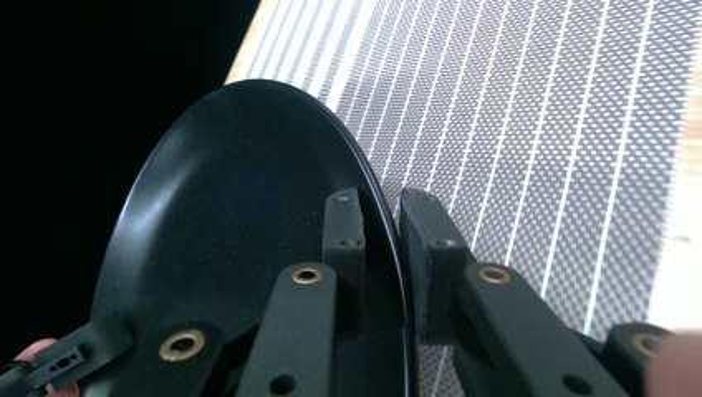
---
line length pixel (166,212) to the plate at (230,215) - 5 cm
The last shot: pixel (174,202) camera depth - 22 cm
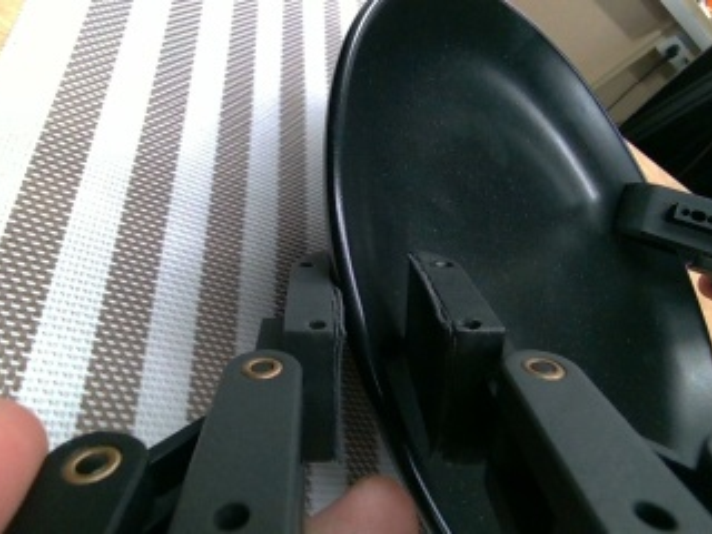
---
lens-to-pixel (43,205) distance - 11 cm
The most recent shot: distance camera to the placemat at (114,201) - 12 cm
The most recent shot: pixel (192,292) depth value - 12 cm
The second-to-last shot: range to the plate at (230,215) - 20 cm
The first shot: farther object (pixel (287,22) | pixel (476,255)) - pixel (287,22)
